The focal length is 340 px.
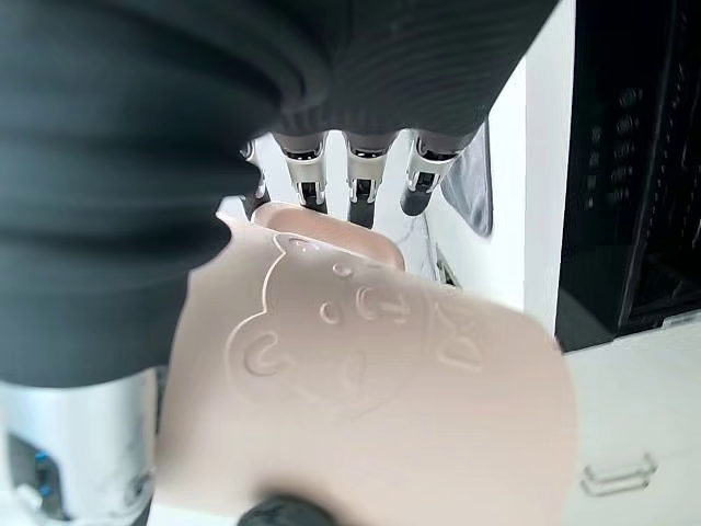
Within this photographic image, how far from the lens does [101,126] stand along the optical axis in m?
0.042

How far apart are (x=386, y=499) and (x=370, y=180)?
0.120 meters

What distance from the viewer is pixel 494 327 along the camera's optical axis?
8.5 centimetres

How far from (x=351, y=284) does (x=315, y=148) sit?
0.193 feet

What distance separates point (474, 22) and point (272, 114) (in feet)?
0.132

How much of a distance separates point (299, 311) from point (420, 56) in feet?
0.217

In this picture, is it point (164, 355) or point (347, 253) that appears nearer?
point (164, 355)

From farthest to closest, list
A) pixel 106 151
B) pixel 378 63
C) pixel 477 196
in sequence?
pixel 477 196
pixel 378 63
pixel 106 151

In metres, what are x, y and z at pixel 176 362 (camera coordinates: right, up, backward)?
(-0.036, -0.018, -0.080)

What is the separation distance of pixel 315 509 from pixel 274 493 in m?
0.011

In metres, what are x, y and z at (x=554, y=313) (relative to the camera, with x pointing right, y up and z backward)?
(0.302, -0.042, -0.468)

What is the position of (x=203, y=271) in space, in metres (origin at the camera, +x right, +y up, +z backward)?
(-0.034, 0.003, -0.092)

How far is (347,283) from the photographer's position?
0.349 feet

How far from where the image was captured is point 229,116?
0.053m

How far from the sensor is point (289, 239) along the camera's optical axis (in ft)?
0.371

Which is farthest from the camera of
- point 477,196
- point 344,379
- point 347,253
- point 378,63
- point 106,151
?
point 477,196

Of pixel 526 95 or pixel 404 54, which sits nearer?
pixel 404 54

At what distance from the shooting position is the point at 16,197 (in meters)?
0.047

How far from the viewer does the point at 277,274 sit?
4.05 inches

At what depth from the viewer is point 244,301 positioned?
0.095 metres

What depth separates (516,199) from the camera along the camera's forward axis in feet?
1.367

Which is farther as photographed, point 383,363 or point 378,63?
point 383,363

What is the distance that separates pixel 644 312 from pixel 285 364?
2.108 feet
